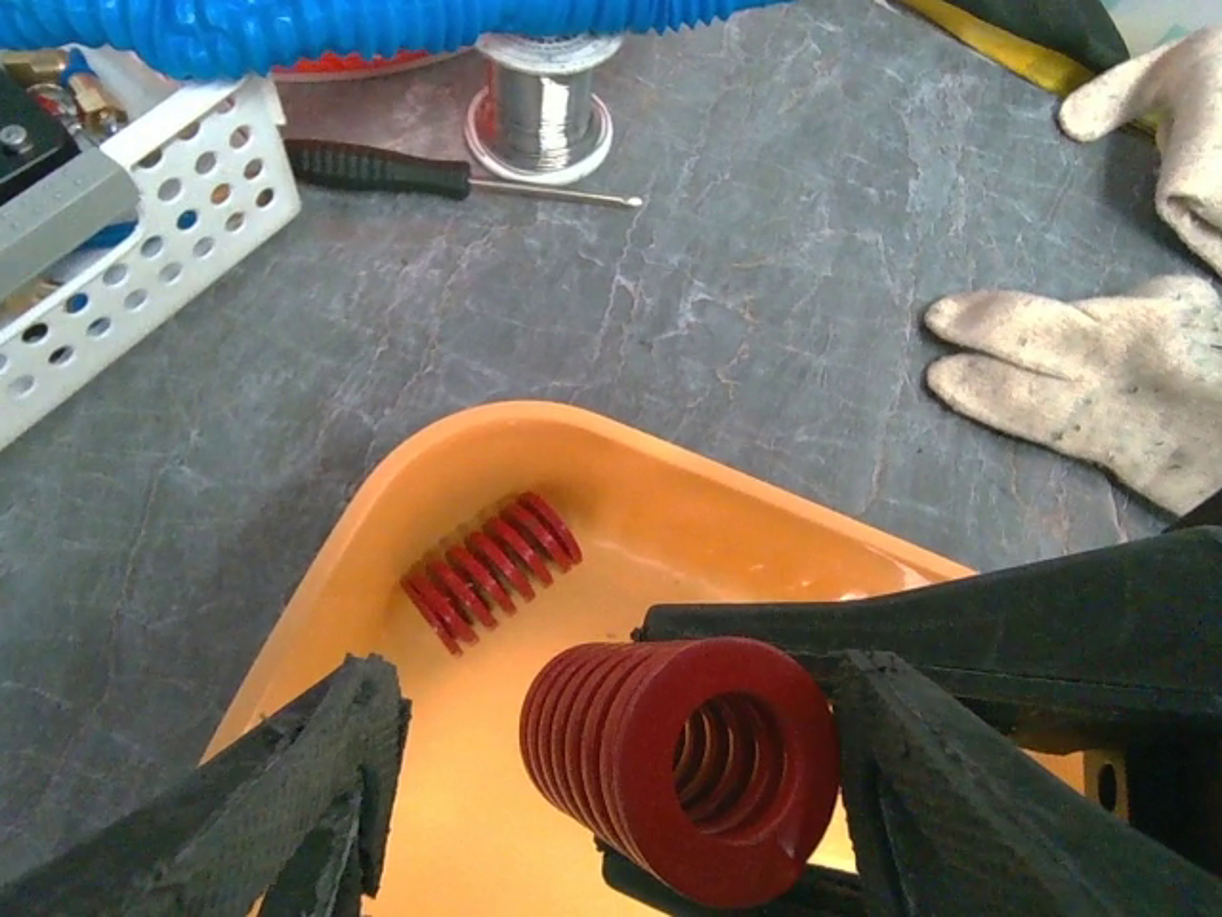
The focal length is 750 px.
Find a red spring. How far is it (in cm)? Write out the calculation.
Position in the image: (461, 587)
Opposite edges: (426, 620), (560, 519)
Apparent size = √((560 - 426)² + (620 - 519)²) = 168 px
True size ≈ 5.1 cm
Depth = focal length · true size / apparent size = 750 · 5.1 / 168 = 22.8 cm
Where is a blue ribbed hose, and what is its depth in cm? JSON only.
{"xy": [193, 39], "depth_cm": 20.5}
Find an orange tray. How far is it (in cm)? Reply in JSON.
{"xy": [673, 526], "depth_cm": 24.2}
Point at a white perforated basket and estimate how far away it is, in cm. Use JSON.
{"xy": [201, 153], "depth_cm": 24.4}
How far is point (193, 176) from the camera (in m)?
0.246
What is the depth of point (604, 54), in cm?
27.2
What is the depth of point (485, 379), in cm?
28.4
